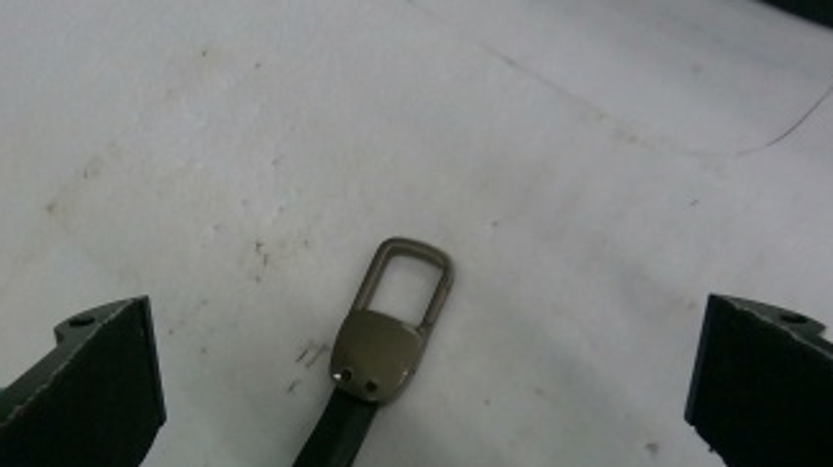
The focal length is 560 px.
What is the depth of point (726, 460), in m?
0.084
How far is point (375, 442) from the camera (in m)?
0.136
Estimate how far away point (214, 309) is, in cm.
15.3
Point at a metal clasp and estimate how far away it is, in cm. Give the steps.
Location: (380, 342)
Edges: (356, 397), (424, 244)
Size in the image = √((424 - 356)² + (397 - 244)²) = 167 px
Physical size ≈ 4.3 cm
Distance = focal length × physical size / size in the image = 560 × 4.3 / 167 = 14.4 cm
